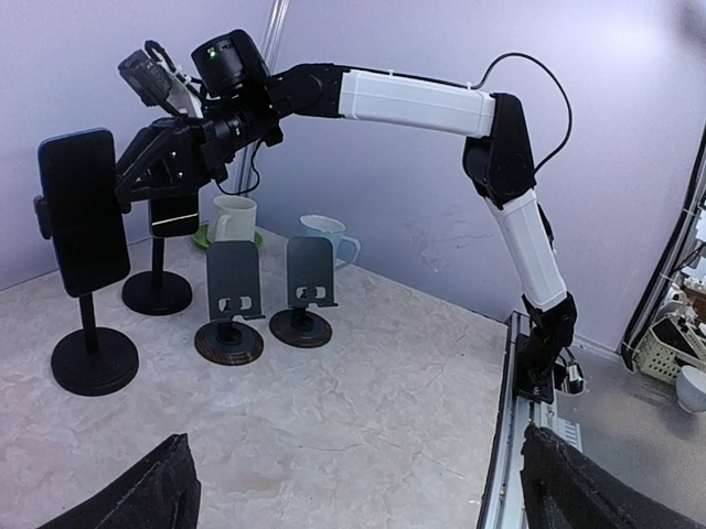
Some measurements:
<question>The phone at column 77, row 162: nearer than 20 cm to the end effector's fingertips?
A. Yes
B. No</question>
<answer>B.</answer>
